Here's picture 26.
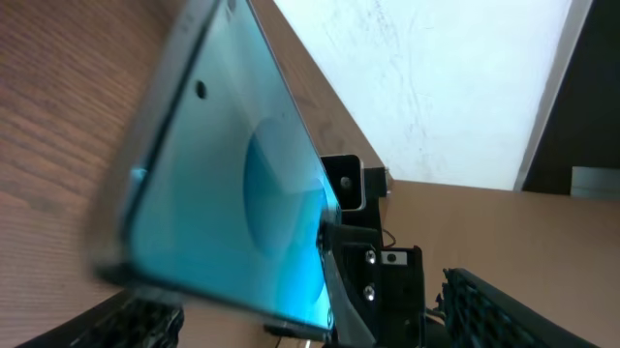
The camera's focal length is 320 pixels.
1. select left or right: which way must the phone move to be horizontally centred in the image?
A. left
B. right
B
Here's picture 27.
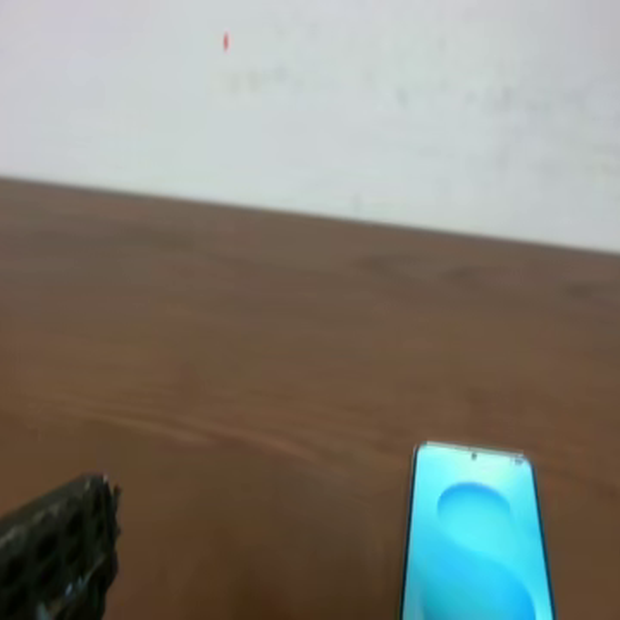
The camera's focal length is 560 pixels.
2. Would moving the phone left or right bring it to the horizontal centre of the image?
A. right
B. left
B
